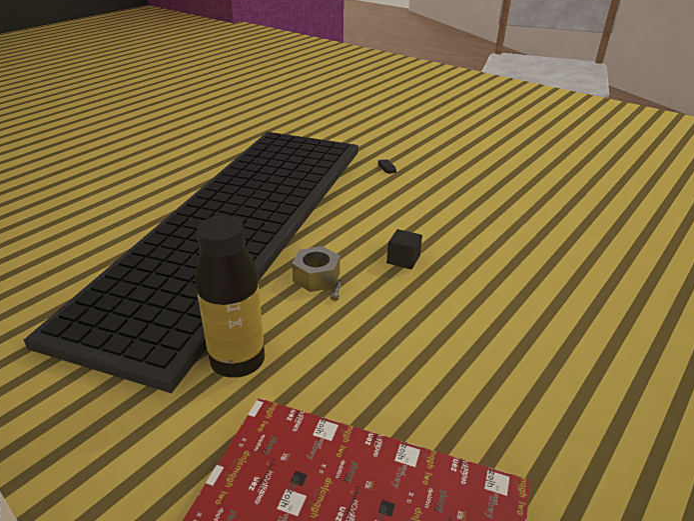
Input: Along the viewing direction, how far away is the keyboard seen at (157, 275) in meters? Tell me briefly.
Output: About 0.486m.
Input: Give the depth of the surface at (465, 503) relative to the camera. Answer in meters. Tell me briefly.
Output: Close to 0.311m.
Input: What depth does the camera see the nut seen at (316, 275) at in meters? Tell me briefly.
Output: About 0.490m from the camera.
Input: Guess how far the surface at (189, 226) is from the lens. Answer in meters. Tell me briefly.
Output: 0.553m or so.
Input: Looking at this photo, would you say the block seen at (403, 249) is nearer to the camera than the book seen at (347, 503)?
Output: No.
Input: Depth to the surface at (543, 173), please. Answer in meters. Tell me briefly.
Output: The surface at (543, 173) sits about 0.698m away.
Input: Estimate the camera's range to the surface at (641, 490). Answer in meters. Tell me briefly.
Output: It's about 0.346m away.
